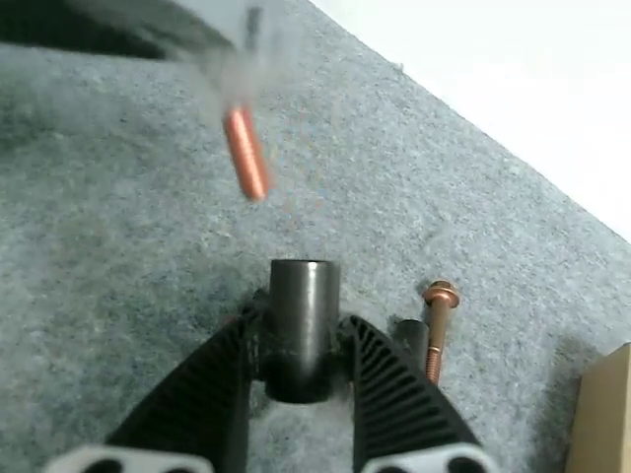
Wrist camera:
Is it the case that the black sleeve at (301, 319) is closer to the camera than the surface at (146, 313)?
[a] No
[b] Yes
-> b
The surface at (183, 276) or the surface at (439, 408): which one is nearer the camera?
[a] the surface at (439, 408)
[b] the surface at (183, 276)
-> a
hey which is further back, the surface at (222, 314) or the surface at (410, 57)
[a] the surface at (410, 57)
[b] the surface at (222, 314)
-> a
